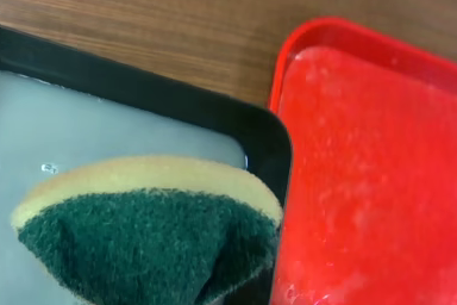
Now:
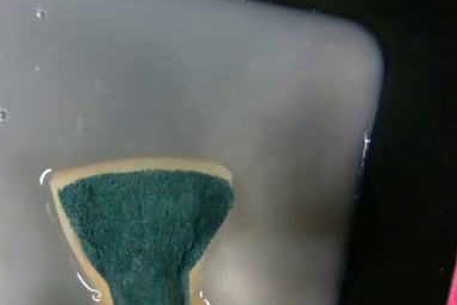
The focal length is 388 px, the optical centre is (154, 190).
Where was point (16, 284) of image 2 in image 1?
[20, 279]
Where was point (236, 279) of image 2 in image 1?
hidden
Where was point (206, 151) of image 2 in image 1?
hidden
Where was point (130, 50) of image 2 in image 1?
[104, 142]
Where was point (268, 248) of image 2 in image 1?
hidden
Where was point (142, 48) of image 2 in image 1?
[111, 141]
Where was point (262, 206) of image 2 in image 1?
hidden
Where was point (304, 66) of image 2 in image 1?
[203, 158]
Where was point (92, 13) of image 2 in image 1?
[84, 120]
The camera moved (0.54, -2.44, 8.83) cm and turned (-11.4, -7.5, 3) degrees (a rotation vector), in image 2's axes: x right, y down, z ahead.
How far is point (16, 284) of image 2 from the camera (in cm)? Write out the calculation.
In image 1: (20, 279)
Lens distortion: small
Corrected for the turn = (20, 279) rotated by (11.4, 7.5, -3) degrees = (80, 204)
Disparity in y = 204 − 284 = -80 px
Pixels from centre = 204 − 190 = 14 px
Depth = (focal length × move down − pixels from centre × move ahead) / disparity = (388 × (-2.44) − 14 × 8.83) / (-80) = (-946.72 − 123.62) / (-80) = -1070.34 / (-80) = 13.4 cm
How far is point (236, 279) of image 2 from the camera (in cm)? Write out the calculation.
In image 1: hidden, so can't triangulate
Depth by eye ≈ 14.3 cm
